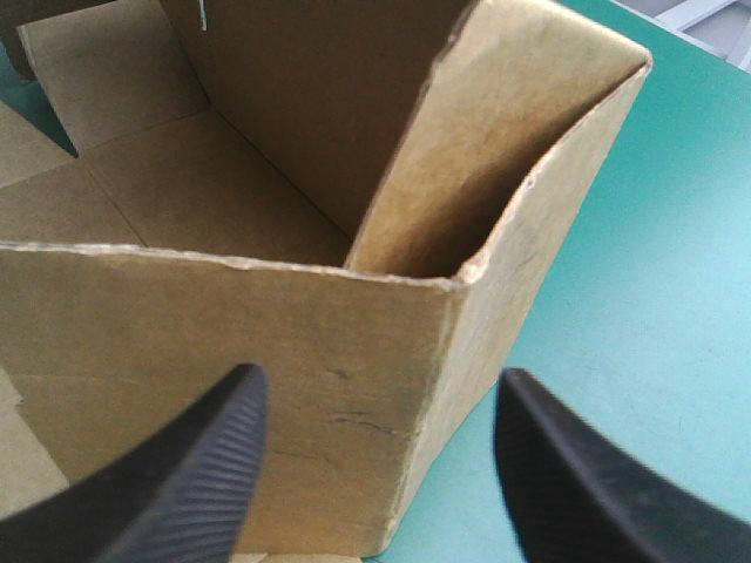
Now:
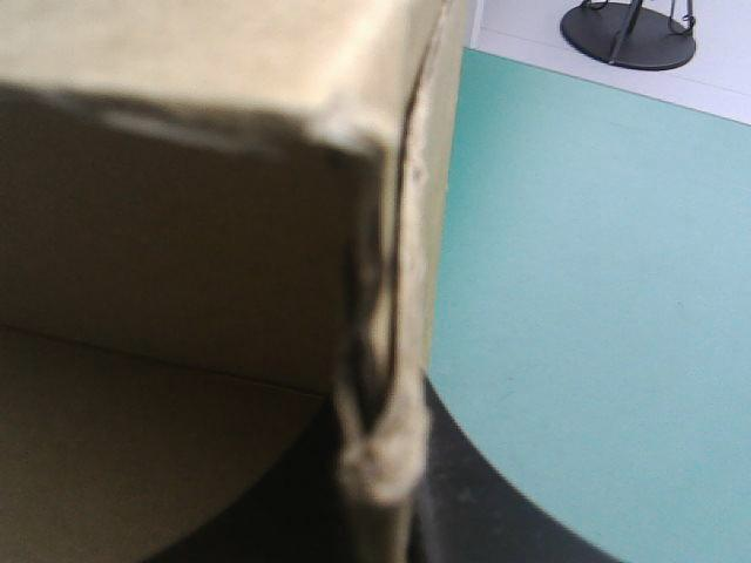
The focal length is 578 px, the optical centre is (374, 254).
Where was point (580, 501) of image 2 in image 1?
[732, 457]
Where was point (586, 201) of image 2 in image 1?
out of view
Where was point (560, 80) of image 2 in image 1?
out of view
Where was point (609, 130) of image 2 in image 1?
out of view
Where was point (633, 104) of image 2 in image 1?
out of view
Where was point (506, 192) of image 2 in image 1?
[737, 201]
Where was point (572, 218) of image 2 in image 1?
out of view
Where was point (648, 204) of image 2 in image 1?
out of view
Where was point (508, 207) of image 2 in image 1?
[736, 213]
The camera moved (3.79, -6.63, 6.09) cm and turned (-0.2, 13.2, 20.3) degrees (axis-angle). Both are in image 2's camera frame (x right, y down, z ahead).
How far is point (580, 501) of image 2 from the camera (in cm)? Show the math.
In image 1: (732, 457)
Lens distortion: small
Corrected for the turn = (732, 457) rotated by (0.2, -13.2, -20.3) degrees = (611, 332)
Disparity in y = 332 - 501 = -169 px
Pixels from centre = 332 - 254 = 78 px
Depth = (focal length · move down - pixels from centre · move ahead) / disparity = (578 · (-6.63) - 78 · 6.09) / (-169) = (-3832.14 - 475.02) / (-169) = -4307.16 / (-169) = 25.5 cm
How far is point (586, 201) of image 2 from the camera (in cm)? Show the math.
In image 1: out of view, so can't triangulate
Depth by eye ≈ 39.5 cm
